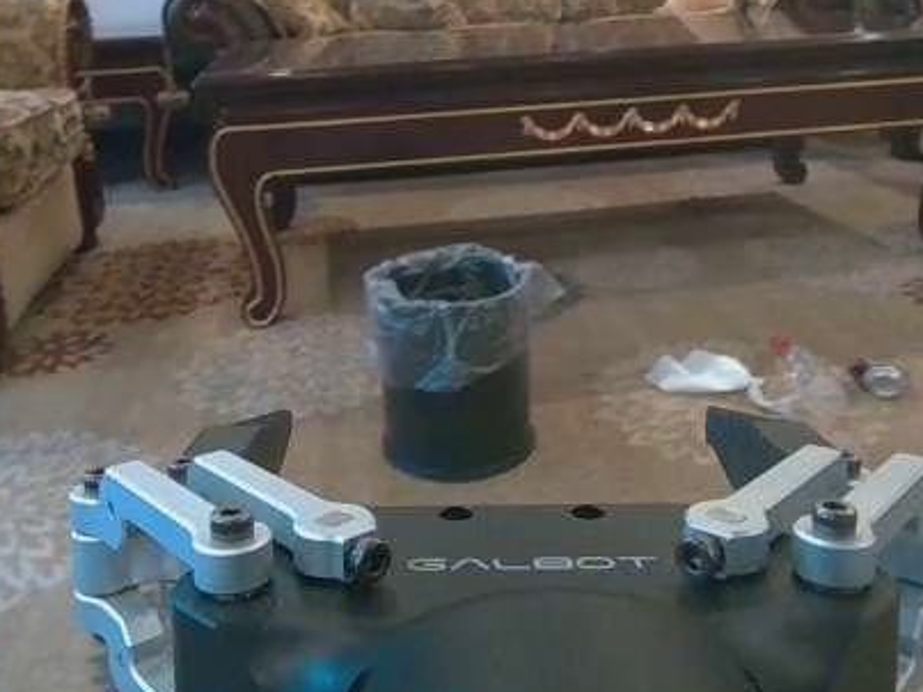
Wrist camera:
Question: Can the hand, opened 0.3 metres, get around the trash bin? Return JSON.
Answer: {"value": true}

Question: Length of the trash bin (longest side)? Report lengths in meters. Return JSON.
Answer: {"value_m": 0.35}

